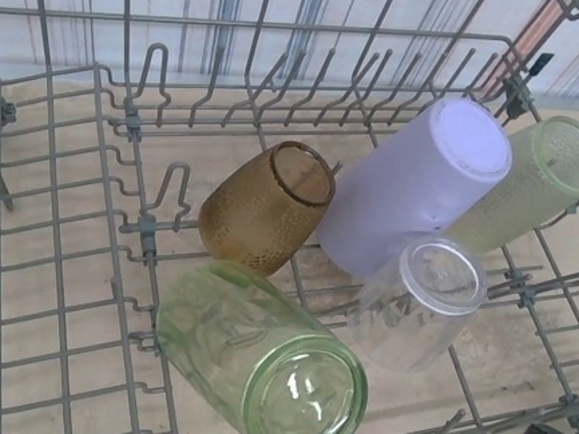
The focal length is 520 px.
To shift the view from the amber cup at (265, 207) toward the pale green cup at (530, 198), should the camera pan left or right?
right

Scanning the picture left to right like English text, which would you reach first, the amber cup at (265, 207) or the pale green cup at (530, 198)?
the amber cup

